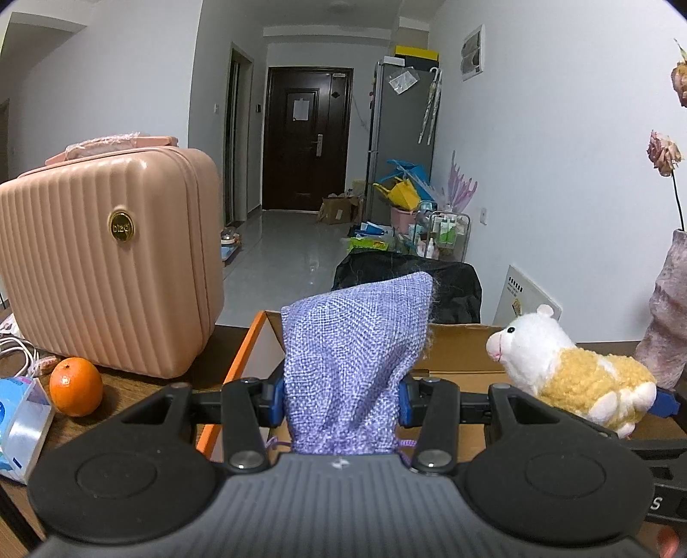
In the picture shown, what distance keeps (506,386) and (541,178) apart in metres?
1.29

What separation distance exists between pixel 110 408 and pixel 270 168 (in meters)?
4.55

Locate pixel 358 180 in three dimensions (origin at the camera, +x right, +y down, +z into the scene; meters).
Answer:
(0.243, -1.534, 4.446)

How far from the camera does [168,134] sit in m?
2.06

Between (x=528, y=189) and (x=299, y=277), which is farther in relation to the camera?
(x=299, y=277)

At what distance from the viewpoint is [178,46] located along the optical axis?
5.711ft

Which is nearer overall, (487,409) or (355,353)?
(487,409)

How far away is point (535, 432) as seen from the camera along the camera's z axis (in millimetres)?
63

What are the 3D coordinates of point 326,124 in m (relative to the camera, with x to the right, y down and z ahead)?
(-0.219, -2.267, 4.081)

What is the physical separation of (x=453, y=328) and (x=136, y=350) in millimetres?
337

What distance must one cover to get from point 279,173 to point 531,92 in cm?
385.1

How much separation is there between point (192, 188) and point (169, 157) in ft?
0.13

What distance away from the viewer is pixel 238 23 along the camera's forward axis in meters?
2.37

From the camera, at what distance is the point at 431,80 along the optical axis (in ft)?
7.53

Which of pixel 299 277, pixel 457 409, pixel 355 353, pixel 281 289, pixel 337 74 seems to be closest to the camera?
pixel 457 409

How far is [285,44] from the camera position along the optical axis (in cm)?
347.5

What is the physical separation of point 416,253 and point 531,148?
1.07 metres

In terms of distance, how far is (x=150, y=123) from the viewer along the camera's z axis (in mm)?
2005

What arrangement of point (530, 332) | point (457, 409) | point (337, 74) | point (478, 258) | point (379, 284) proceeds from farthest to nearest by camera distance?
point (337, 74), point (478, 258), point (530, 332), point (379, 284), point (457, 409)

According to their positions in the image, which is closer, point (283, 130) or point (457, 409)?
point (457, 409)

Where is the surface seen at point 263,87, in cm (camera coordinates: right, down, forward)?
(-108.7, -279.0, 376.8)

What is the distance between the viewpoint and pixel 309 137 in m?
4.16

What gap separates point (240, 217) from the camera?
12.198 ft
